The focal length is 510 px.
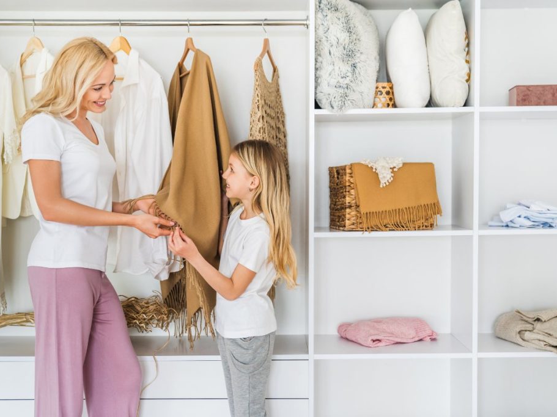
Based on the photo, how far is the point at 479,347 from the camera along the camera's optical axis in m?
1.94

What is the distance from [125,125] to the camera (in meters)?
1.95

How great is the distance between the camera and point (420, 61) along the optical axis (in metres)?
1.90

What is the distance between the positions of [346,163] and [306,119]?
25 cm

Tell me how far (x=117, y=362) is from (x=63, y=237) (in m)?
0.48

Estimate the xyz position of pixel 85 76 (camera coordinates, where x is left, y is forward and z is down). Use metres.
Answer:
(0.58, 1.55, -0.40)

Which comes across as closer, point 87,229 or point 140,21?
point 87,229

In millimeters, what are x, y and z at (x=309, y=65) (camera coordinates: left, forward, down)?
(-112, 1849, -514)

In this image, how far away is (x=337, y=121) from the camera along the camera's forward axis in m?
2.12

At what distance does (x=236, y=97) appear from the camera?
2141 millimetres

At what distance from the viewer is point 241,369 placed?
162cm

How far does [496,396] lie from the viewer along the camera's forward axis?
220 cm

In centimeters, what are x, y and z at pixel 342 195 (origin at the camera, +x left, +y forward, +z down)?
(-24, 193, -5)

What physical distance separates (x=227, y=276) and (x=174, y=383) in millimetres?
502

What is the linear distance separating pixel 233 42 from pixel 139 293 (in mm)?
1117

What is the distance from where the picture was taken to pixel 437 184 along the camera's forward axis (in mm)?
2147

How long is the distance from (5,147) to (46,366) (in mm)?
855

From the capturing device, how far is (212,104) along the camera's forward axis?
194 centimetres

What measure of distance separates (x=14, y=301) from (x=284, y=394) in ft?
3.91
